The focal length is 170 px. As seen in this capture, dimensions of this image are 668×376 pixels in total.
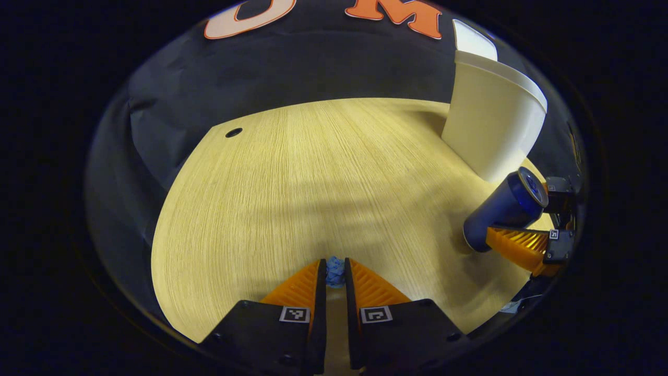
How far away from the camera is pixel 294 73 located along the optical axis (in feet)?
1.157

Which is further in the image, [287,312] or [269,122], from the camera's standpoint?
[269,122]

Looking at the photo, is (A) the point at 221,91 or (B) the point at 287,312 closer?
(B) the point at 287,312

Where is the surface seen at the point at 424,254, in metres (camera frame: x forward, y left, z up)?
(0.132, -0.086, -0.067)

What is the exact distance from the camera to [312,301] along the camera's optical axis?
68mm

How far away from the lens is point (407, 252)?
0.136m

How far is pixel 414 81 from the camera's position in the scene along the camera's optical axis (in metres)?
0.372

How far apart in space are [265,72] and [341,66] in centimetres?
22.0

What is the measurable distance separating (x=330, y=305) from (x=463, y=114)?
344mm

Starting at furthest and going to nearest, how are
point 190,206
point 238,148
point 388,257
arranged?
point 238,148 → point 190,206 → point 388,257

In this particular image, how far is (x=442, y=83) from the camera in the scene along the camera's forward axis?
327 millimetres

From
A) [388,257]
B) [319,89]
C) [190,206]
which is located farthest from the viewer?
[319,89]

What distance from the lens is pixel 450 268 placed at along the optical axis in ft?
0.381

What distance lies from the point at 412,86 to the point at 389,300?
2.009 ft

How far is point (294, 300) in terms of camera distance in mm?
67

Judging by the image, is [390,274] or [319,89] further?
[319,89]

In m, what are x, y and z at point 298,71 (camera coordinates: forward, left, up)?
(0.349, 0.099, 0.385)

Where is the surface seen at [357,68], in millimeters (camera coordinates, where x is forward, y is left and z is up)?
(378, -74, 430)

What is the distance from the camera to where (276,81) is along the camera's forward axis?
0.359 metres

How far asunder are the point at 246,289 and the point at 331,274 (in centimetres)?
9.0

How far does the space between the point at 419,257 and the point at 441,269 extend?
0.092 ft

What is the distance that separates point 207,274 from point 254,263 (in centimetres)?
6.2

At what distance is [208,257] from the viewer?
136mm
